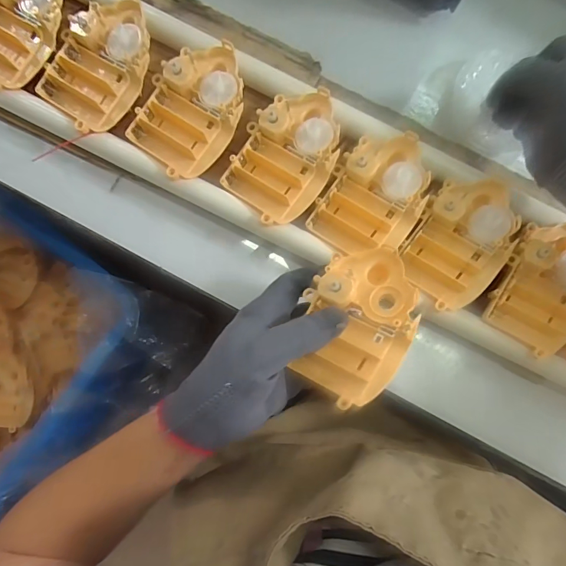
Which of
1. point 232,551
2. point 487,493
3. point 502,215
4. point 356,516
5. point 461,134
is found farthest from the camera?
point 461,134

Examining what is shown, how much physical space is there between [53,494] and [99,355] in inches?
6.32

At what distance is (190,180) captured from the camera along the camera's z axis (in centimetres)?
32.6

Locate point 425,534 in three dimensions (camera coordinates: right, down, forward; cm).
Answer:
(7.1, 12.4, 18.8)

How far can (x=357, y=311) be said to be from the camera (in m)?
0.268

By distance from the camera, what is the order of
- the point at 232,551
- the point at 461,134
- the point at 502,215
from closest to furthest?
1. the point at 232,551
2. the point at 502,215
3. the point at 461,134

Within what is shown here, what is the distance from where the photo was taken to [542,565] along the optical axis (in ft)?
0.633

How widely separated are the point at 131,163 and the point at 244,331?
0.593 ft

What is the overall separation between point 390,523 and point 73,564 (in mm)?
238

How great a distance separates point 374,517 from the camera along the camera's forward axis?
18.4cm

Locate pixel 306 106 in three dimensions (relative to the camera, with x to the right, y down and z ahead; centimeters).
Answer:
(1.8, -13.4, 33.7)

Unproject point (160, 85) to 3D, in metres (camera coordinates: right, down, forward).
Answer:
(-0.096, -0.151, 0.335)

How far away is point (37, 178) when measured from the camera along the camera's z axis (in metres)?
0.345

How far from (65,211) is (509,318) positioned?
1.226ft

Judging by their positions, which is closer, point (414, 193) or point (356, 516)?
point (356, 516)

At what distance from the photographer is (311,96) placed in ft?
1.109

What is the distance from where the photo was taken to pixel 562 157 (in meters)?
0.284

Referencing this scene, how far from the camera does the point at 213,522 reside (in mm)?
231

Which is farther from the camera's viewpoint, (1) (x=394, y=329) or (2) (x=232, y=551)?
(1) (x=394, y=329)

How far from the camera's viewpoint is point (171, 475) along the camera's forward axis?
25.2 centimetres

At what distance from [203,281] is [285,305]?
0.336ft

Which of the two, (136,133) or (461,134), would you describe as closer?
(136,133)

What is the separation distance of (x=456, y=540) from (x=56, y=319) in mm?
538
